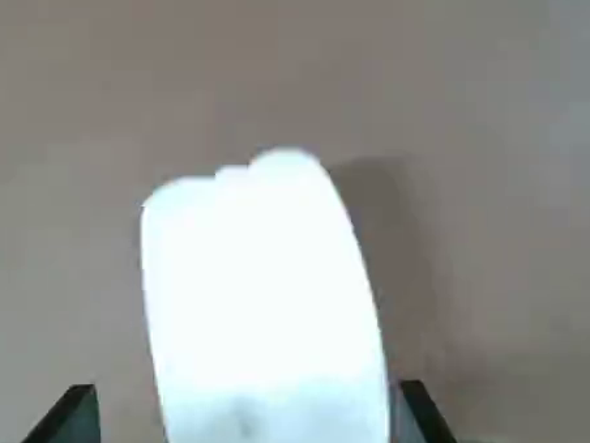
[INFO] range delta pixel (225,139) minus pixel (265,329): 13 cm.
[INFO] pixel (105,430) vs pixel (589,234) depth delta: 8 cm.
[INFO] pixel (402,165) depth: 25 cm.
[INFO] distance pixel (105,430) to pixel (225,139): 18 cm.
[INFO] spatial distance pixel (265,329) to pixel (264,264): 2 cm.
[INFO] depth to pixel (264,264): 16 cm.
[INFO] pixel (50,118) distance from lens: 33 cm.
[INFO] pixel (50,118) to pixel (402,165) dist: 23 cm.
